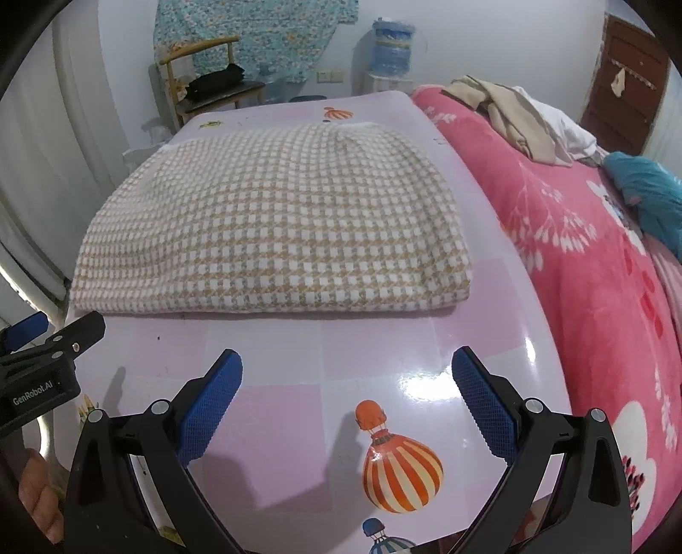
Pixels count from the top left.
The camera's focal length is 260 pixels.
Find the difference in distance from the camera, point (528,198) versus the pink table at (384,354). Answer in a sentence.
Subtracting the depth of the pink table at (384,354) from that of point (528,198) gives 0.111 metres.
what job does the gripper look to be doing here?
It looks like it's folding or handling a piece of checked fabric.
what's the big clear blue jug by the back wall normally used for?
It's normally used to store and supply drinking water.
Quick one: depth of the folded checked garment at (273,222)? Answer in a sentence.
From the viewpoint of this photo, the folded checked garment at (273,222) is 0.194 metres away.
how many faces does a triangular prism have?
five faces
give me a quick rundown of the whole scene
A gripper with blue textured pads is over a glossy pink and white surface with hot air balloon pictures, and a beige and white checked cloth lies on it. To the right is a bed with pink floral bedding and some clothes piled on it. Further back there's a wooden chair, a water jug and a brown door.
